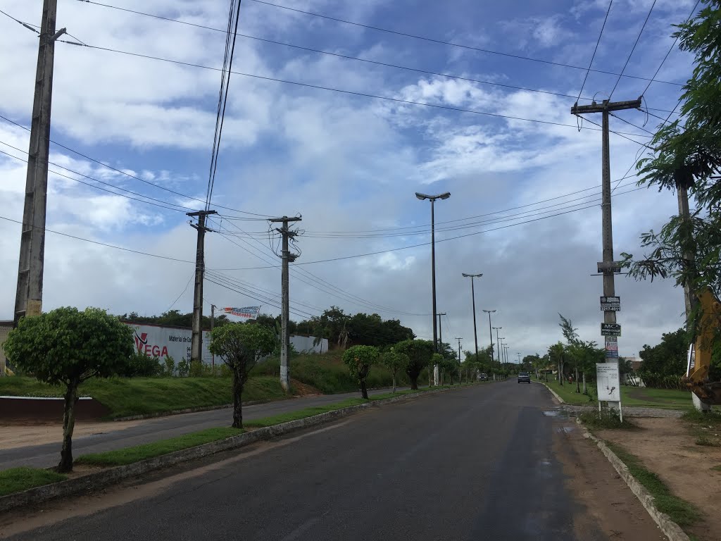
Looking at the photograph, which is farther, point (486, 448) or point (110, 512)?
point (486, 448)

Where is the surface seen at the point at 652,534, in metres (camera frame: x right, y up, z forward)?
(3.16, -2.86, 6.09)

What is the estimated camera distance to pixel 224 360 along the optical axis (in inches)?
571

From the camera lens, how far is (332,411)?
1941cm

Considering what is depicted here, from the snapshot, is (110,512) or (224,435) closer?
(110,512)

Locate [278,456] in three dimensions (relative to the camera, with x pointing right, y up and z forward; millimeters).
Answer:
(-1613, -3663, 11055)

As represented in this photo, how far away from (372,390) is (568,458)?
36.8 meters

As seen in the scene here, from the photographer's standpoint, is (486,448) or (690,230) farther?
(486,448)

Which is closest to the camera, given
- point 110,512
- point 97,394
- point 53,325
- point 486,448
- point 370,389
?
point 110,512

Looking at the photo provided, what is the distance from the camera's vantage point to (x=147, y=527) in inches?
246

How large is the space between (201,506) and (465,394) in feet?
101

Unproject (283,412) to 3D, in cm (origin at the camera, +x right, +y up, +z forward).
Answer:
(-291, -536, 2125)

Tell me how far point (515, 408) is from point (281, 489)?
17.6 m

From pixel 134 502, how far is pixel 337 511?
278 centimetres

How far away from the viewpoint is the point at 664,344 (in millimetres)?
56250

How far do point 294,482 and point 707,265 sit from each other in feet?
23.0

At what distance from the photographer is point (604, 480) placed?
8.96m

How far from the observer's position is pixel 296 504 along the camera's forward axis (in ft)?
23.6

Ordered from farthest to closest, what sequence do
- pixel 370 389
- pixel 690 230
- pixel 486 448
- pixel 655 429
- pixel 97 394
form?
1. pixel 370 389
2. pixel 97 394
3. pixel 655 429
4. pixel 486 448
5. pixel 690 230

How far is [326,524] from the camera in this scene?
6332 mm

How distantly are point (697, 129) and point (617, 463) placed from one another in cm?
569

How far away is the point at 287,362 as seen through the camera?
34.9 meters

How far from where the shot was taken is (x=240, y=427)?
13.9m
